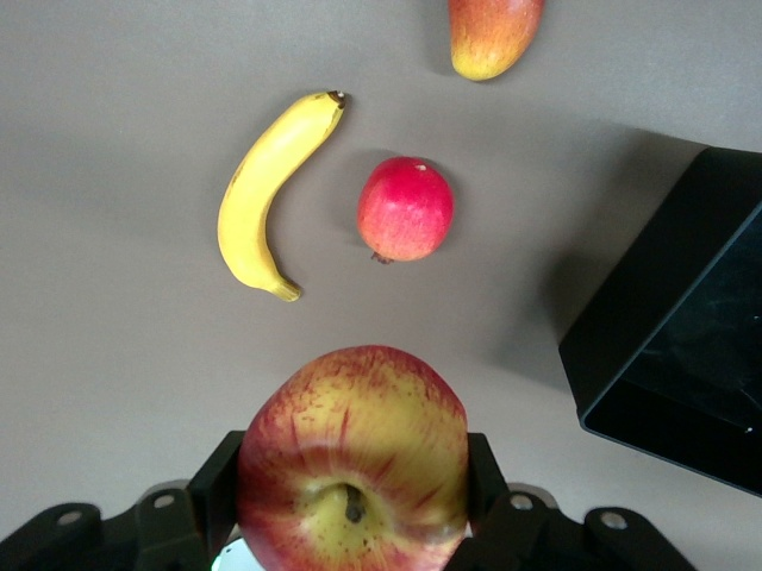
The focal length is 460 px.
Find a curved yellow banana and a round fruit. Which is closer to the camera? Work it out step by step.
Curved yellow banana: at (266, 192), depth ~ 36.9 cm
Round fruit: at (404, 208), depth ~ 33.4 cm
Comparison: 33.4 < 36.9
Answer: round fruit
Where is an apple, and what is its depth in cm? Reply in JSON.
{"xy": [355, 458], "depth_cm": 12.2}
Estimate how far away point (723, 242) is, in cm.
30.3
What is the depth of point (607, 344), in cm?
38.2
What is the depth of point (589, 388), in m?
0.38
